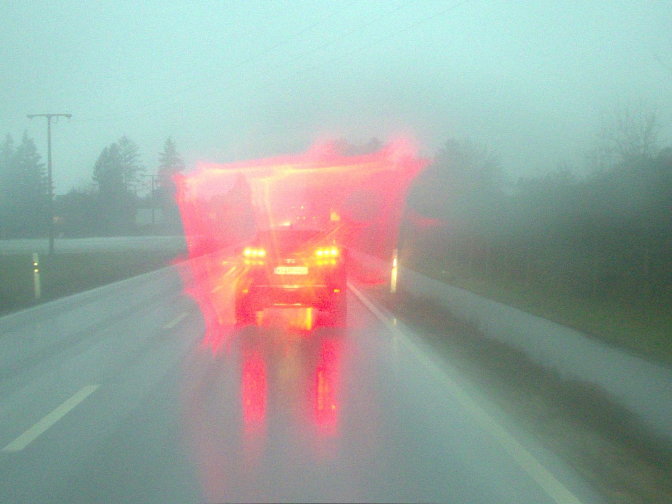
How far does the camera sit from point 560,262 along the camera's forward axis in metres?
41.6

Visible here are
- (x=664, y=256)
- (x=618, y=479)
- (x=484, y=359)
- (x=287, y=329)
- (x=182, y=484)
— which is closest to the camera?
(x=182, y=484)

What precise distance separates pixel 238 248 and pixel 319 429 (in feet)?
9.62

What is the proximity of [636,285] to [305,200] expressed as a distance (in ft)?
42.2

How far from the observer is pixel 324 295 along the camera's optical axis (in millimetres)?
21449

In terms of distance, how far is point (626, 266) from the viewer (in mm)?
32724

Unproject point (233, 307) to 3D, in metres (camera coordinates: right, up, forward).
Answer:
(-1.53, -0.83, 21.53)

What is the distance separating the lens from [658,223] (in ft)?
113

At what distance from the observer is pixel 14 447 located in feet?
32.3

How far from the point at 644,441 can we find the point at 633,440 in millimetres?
252

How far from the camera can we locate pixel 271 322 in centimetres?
2147

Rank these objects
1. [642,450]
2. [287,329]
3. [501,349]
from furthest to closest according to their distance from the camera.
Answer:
[287,329] > [501,349] > [642,450]

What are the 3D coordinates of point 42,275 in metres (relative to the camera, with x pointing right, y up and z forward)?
(-7.07, -0.57, 34.50)

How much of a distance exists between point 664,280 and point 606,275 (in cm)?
436

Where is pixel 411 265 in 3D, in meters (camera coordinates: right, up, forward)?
(1.83, -0.32, 34.73)

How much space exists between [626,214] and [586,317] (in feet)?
30.3

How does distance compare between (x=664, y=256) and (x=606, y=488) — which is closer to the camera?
(x=606, y=488)

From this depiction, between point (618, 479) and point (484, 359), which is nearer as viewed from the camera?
point (618, 479)

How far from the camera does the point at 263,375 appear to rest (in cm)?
2139

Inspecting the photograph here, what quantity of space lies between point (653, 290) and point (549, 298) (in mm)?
3724

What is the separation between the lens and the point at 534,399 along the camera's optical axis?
1398 cm

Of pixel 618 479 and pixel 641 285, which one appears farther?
pixel 641 285

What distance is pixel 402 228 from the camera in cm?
3455
